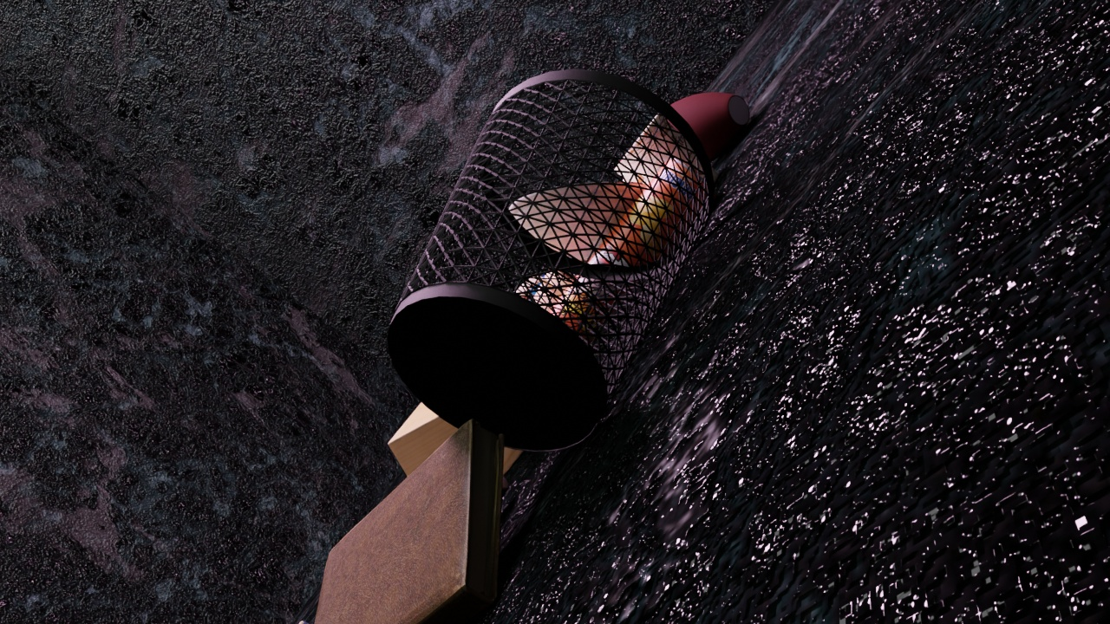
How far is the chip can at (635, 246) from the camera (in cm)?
82.2
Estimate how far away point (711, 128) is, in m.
0.938
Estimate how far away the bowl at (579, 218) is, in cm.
89.2
